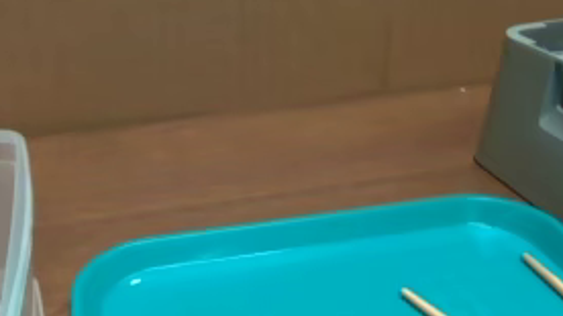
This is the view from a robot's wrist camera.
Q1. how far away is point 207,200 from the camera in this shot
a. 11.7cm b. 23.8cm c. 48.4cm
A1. c.

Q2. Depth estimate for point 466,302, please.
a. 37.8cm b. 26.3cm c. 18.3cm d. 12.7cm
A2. a.

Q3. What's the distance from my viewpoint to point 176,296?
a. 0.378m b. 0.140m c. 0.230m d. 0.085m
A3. a.

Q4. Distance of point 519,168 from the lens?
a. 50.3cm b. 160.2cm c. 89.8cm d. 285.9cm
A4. a.

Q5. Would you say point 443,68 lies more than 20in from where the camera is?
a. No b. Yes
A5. b.

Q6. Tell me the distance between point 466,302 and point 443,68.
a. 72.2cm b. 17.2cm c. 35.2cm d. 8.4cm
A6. c.

